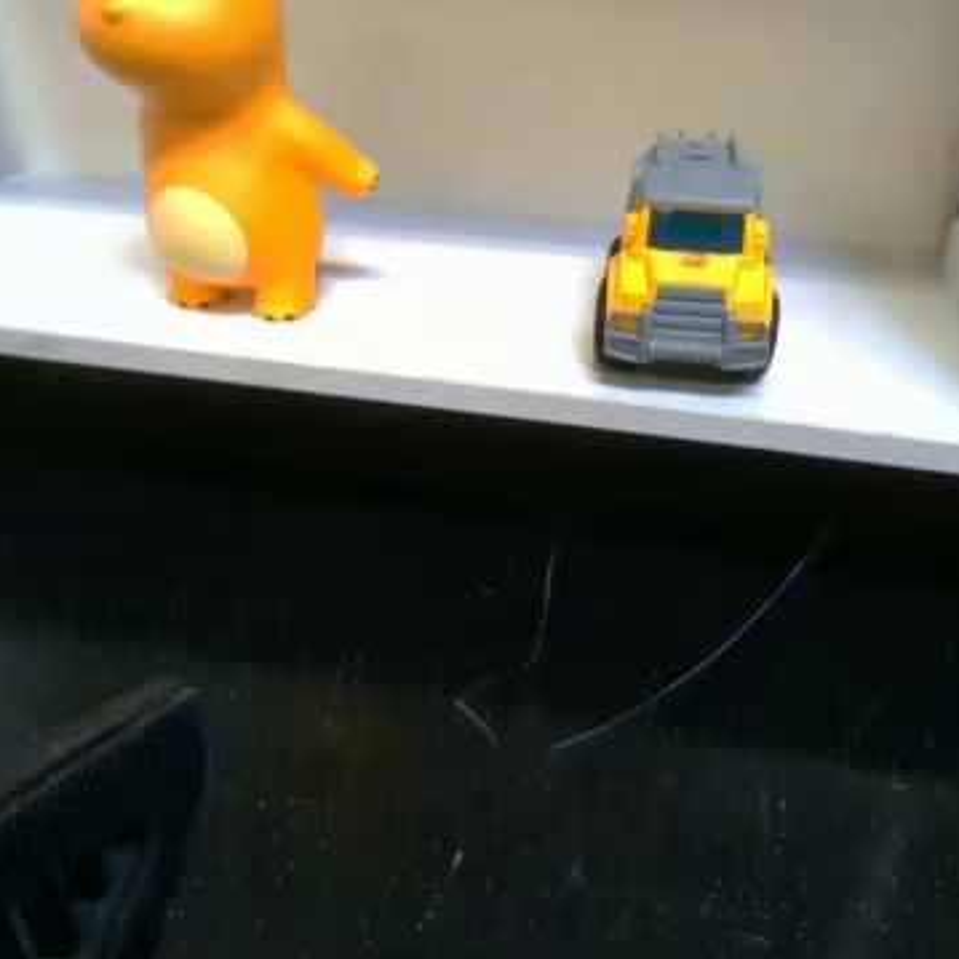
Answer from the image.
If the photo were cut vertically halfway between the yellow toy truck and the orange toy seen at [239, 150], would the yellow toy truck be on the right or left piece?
right
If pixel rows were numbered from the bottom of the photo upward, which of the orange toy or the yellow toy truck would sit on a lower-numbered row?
the yellow toy truck
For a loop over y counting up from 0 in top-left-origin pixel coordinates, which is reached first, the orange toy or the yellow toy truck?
the orange toy
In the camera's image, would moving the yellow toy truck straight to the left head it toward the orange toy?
yes
